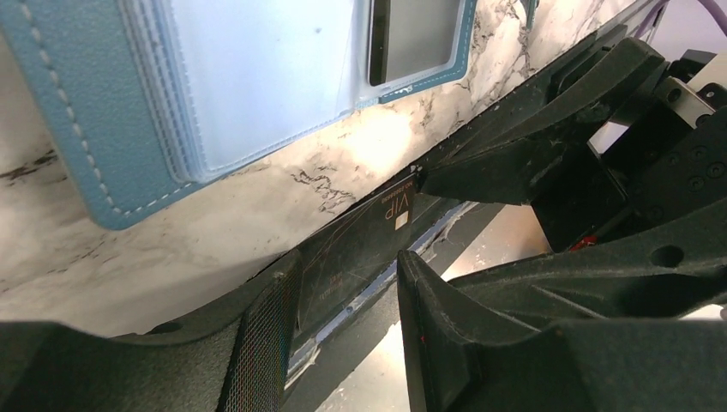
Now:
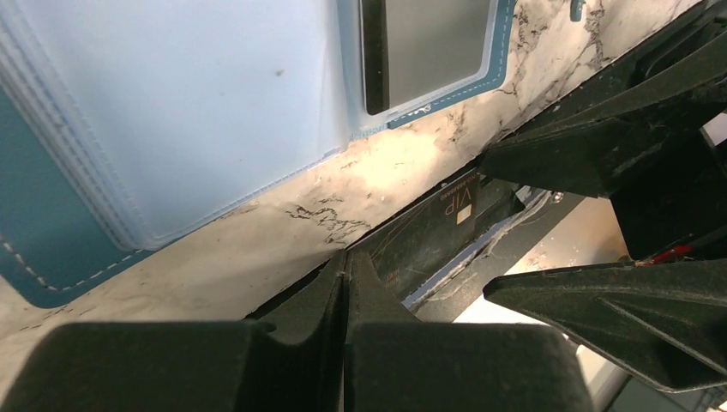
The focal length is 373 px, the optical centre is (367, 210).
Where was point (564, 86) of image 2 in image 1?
[503, 88]
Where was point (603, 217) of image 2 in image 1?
[527, 214]
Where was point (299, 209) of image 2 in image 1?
[302, 174]
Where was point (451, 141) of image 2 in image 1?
[421, 125]
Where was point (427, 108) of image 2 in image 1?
[409, 89]
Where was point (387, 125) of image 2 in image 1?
[379, 100]
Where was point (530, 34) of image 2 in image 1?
[481, 38]
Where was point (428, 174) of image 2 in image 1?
[402, 155]
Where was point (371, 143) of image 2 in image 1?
[362, 117]
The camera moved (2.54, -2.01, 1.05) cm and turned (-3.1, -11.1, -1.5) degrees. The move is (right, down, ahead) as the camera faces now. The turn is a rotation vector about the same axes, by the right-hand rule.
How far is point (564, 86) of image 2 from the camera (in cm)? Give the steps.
In image 1: (503, 88)
Lens distortion: small
Corrected for the turn = (503, 88) rotated by (3.1, 11.1, 1.5) degrees = (600, 57)
Parallax in x = 600 − 564 = 36 px
Pixels from centre = 600 − 367 = 233 px
Depth = (focal length × move right − pixels from centre × move ahead) ÷ parallax = (373 × 2.54 − 233 × 1.05) ÷ 36 = (947.42 − 244.65) ÷ 36 = 702.77 ÷ 36 = 19.5 cm
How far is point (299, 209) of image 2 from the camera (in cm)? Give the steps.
In image 1: (302, 174)
Lens distortion: small
Corrected for the turn = (302, 174) rotated by (3.1, 11.1, 1.5) degrees = (376, 153)
Parallax in x = 376 − 299 = 77 px
Pixels from centre = 376 − 367 = 9 px
Depth = (focal length × move right − pixels from centre × move ahead) ÷ parallax = (373 × 2.54 − 9 × 1.05) ÷ 77 = (947.42 − 9.45) ÷ 77 = 937.97 ÷ 77 = 12.2 cm
